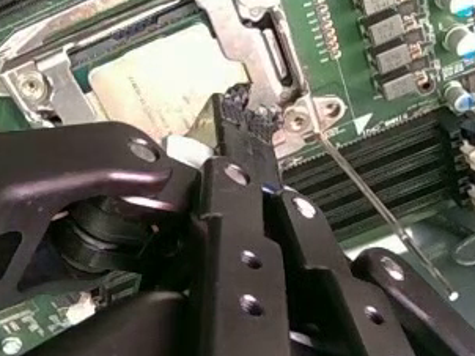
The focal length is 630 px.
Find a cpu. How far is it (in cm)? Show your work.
Pixel: (153, 85)
Opposite edges: (108, 115), (227, 58)
Apparent size = sqrt((227 - 108)^2 + (115 - 58)^2) = 132 px
True size: about 4.0 cm
Depth = focal length * true size / apparent size = 630 * 4.0 / 132 = 19.1 cm
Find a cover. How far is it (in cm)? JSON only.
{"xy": [228, 21], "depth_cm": 17.8}
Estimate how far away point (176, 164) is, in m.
0.124
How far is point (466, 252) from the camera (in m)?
0.221
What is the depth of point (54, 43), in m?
0.178
